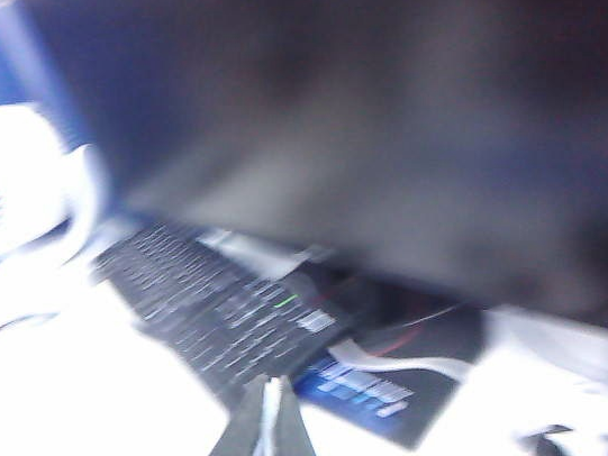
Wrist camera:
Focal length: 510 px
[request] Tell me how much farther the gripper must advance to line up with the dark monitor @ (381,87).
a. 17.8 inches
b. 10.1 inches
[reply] b.
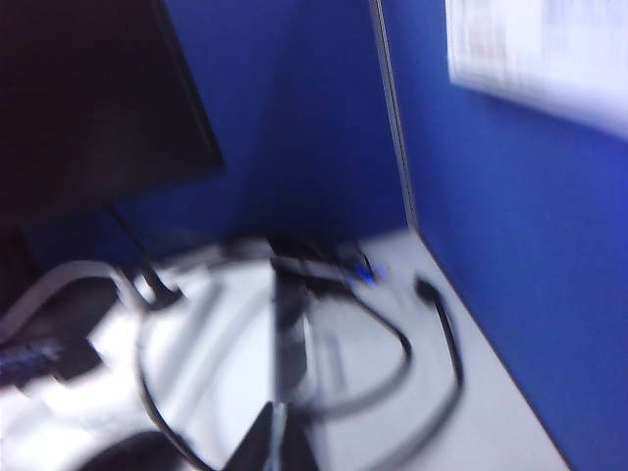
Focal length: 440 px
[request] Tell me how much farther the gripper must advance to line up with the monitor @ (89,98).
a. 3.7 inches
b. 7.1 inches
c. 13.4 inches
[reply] c.
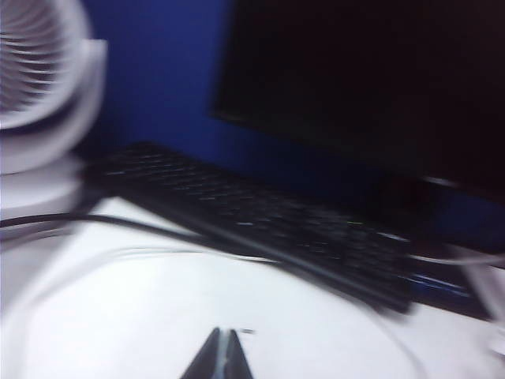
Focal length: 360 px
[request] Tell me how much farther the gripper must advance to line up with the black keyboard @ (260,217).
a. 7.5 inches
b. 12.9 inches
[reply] b.
